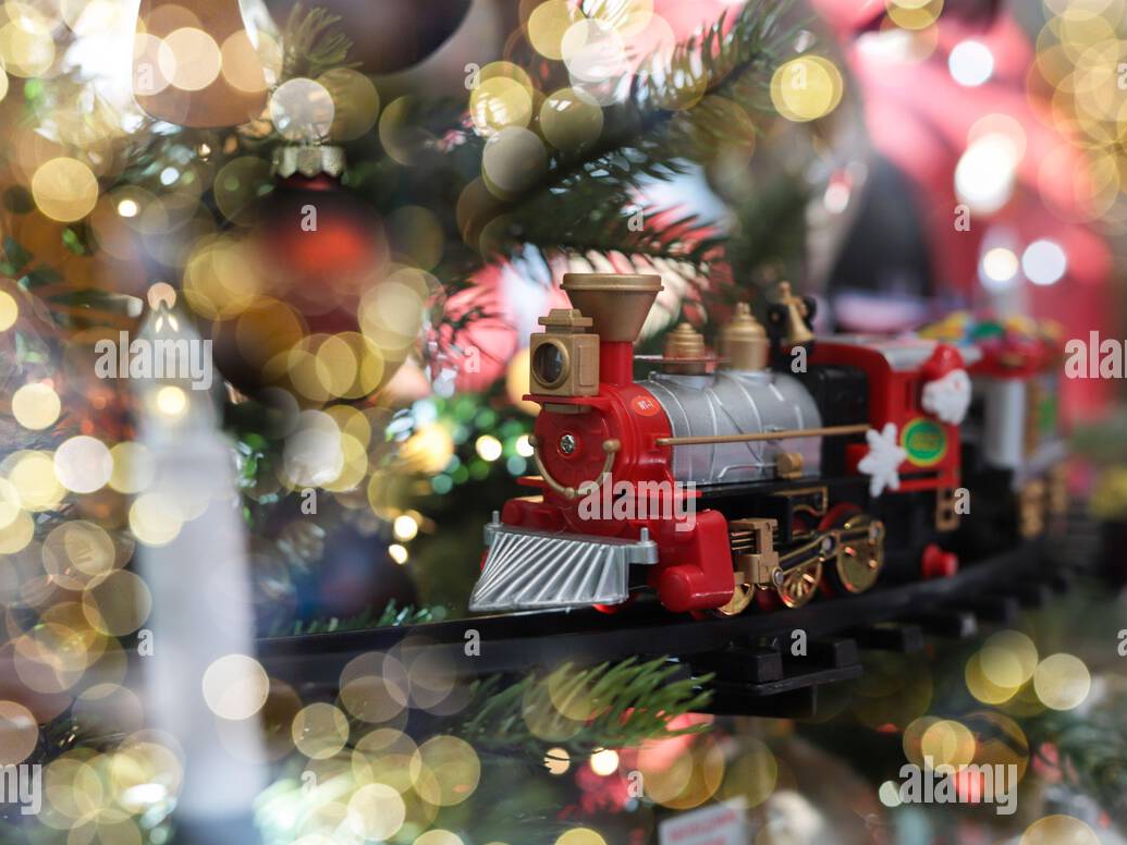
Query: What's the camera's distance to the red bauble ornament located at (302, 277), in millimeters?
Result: 464 mm
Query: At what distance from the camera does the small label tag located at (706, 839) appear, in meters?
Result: 0.55 m
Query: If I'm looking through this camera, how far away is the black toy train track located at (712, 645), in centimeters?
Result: 49 cm
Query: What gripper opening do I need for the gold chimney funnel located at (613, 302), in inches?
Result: 1 in
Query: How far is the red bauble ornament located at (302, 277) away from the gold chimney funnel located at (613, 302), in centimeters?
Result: 8 cm
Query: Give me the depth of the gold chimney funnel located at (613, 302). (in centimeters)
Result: 47 cm
